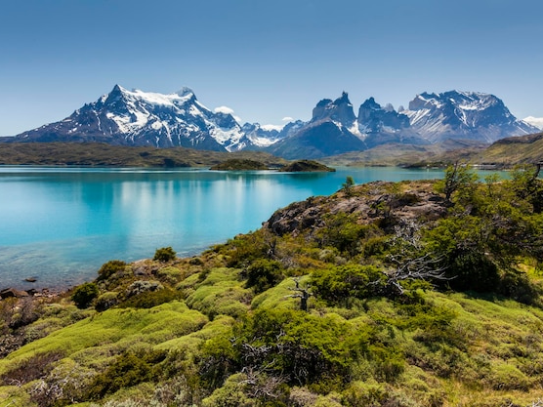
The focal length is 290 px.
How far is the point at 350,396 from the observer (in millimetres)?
10042

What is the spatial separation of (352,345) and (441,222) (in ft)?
59.2

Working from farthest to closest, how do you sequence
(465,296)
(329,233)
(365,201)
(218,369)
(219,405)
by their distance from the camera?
(365,201) > (329,233) > (465,296) > (218,369) > (219,405)

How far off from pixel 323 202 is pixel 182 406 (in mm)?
50014

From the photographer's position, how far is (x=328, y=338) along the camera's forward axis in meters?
12.1

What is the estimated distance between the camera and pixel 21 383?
13.3 meters

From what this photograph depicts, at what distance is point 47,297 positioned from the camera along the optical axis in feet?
111

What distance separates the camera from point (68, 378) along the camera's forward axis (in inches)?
492

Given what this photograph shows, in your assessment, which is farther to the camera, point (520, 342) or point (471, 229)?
point (471, 229)

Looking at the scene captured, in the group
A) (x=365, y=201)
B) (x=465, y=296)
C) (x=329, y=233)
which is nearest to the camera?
(x=465, y=296)

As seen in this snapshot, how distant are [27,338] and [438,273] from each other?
28203 millimetres

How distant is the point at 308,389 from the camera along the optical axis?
10.7m

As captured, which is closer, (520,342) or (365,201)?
(520,342)

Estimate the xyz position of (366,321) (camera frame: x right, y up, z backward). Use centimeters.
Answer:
(502, -623, -1518)

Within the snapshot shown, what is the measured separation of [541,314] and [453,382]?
31.2 feet

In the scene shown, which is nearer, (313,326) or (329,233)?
(313,326)

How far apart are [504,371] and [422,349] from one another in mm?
2979

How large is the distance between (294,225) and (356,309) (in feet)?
113

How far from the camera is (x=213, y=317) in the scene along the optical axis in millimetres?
19302

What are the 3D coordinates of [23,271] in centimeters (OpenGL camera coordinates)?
(-3490, -972, -4288)

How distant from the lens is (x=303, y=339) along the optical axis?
39.1 feet

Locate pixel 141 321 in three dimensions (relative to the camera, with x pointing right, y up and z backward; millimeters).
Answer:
(-8295, -7577, -19068)

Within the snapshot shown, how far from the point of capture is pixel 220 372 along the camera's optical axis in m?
12.3
